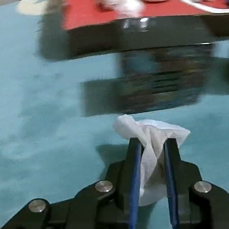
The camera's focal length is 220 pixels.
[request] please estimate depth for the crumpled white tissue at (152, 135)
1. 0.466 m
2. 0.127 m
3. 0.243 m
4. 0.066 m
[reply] 2.
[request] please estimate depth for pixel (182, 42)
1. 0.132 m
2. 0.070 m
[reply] 1.
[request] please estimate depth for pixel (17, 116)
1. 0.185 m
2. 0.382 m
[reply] 1.
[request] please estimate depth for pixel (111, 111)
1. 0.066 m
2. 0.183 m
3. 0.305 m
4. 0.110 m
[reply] 2.
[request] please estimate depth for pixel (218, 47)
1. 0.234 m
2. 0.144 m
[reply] 1.
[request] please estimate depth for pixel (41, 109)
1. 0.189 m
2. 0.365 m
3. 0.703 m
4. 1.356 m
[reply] 1.
